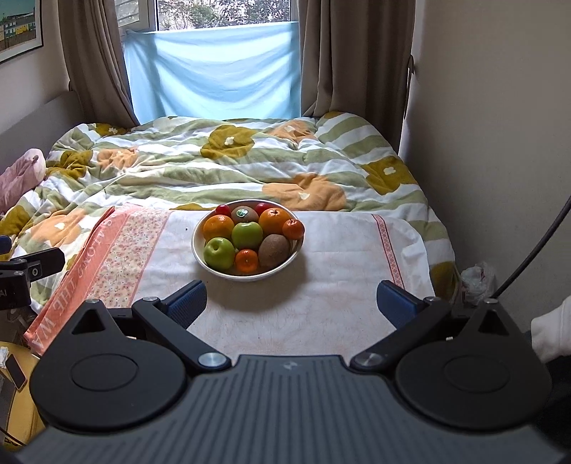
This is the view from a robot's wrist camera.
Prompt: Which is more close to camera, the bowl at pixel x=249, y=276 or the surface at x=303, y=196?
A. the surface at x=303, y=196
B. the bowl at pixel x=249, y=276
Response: B

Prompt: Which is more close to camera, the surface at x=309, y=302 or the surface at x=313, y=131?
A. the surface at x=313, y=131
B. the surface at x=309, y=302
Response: B

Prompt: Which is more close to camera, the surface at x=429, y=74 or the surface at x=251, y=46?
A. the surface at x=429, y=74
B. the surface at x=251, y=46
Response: A

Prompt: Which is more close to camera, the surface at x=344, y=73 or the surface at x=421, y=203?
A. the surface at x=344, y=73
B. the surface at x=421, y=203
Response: B

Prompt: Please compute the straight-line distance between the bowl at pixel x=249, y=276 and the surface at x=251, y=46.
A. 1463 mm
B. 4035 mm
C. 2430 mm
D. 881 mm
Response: A

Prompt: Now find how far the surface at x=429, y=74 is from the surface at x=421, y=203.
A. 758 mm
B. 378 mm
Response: A

